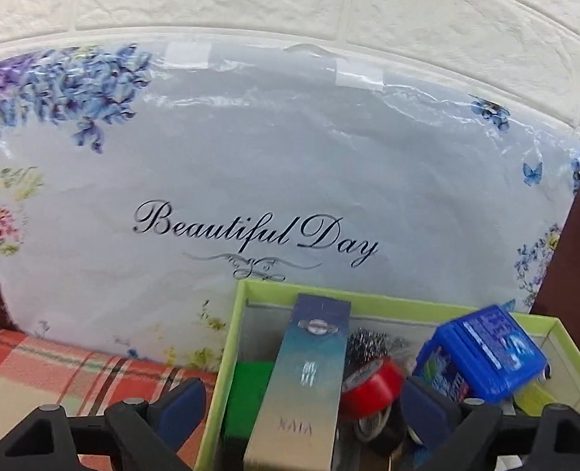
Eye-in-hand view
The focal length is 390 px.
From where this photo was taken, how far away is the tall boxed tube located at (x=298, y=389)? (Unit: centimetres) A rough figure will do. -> 19 centimetres.
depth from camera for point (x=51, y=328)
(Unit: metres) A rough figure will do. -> 0.31 metres.
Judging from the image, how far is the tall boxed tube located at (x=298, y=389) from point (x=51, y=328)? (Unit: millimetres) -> 264 millimetres.
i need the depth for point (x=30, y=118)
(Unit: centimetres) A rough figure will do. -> 23 centimetres.
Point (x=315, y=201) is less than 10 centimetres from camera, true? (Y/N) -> N.
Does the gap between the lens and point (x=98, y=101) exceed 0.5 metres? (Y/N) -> N.
